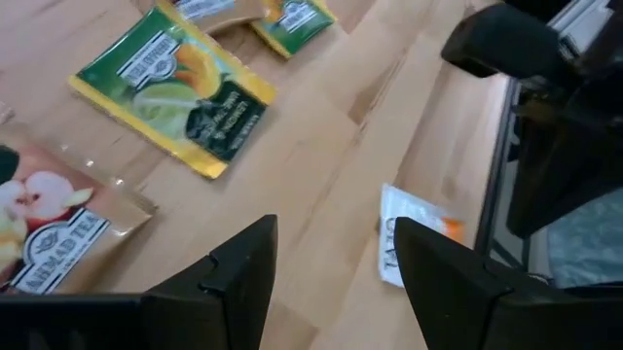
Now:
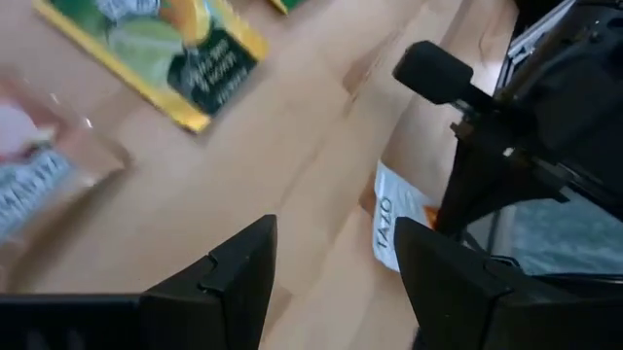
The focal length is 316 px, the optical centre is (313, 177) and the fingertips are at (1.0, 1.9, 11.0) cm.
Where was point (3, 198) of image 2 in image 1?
[47, 257]
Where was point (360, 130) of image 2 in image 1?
[373, 156]
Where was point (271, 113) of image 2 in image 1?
[283, 152]
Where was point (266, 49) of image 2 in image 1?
[273, 93]
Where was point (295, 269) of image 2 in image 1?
[319, 305]
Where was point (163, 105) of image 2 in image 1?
[182, 157]
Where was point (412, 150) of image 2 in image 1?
[427, 169]
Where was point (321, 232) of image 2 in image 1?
[341, 264]
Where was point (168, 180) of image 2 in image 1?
[191, 225]
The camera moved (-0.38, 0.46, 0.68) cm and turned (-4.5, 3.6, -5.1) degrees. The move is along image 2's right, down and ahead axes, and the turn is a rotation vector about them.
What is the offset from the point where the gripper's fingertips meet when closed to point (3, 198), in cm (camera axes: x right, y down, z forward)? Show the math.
Match in image 1: (47, 257)
Lens distortion: small, but the point shifts too little to triangulate reliably
Depth ≈ 10.3 cm
Right of the camera = (x - centre x) × depth / focal length = (3 - 313) × 10.3 / 316 = -10.1 cm
Down from the camera = (y - centre y) × depth / focal length = (198 - 177) × 10.3 / 316 = 0.7 cm
From the fingertips = (right, down, depth) - fingertips = (-10.1, 0.7, 10.3) - (1.0, 1.9, 11.0) = (-11.1, -1.2, -0.7) cm
Between the fingers? no
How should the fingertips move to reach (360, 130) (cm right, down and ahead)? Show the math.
Match in image 1: (373, 156)
Lens distortion: small
Without the rotation = (373, 156) rotated by (4.5, -3.6, 5.1) degrees = (356, 136)
Disparity in y = 136 - 130 = 6 px, too small to triangulate
Depth ≈ 21.7 cm
Right of the camera = (x - centre x) × depth / focal length = (360 - 313) × 21.7 / 316 = 3.2 cm
Down from the camera = (y - centre y) × depth / focal length = (130 - 177) × 21.7 / 316 = -3.2 cm
From the fingertips = (right, down, depth) - fingertips = (3.2, -3.2, 21.7) - (1.0, 1.9, 11.0) = (2.2, -5.1, 10.7) cm
Between the fingers? no
